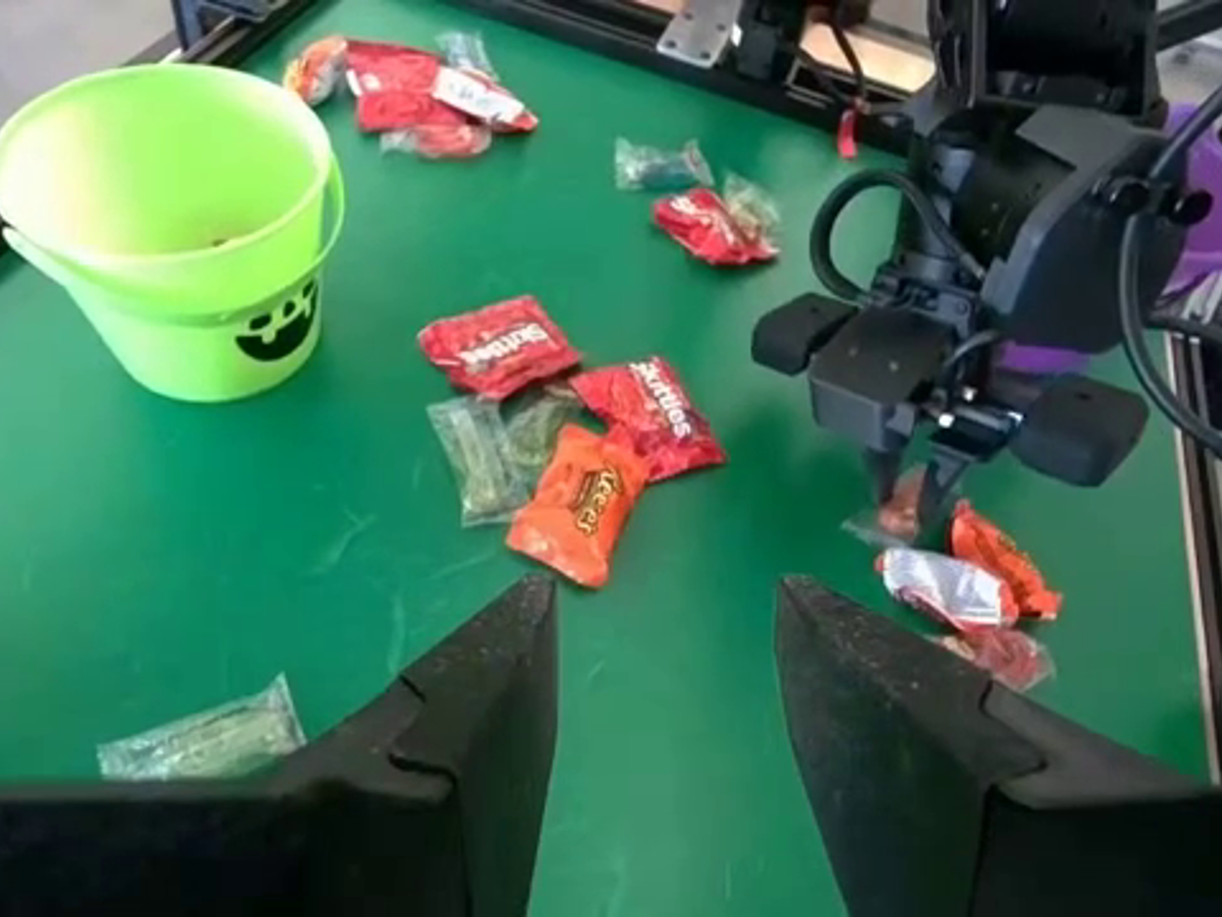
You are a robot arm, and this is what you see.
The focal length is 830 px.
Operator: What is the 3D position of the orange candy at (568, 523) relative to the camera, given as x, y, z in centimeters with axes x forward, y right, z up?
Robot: (41.6, -1.3, -2.8)
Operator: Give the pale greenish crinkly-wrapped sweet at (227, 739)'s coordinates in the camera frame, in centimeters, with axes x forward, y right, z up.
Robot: (34.5, -15.4, -11.4)
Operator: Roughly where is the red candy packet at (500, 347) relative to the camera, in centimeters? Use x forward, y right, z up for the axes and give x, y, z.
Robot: (48.5, -5.6, 7.0)
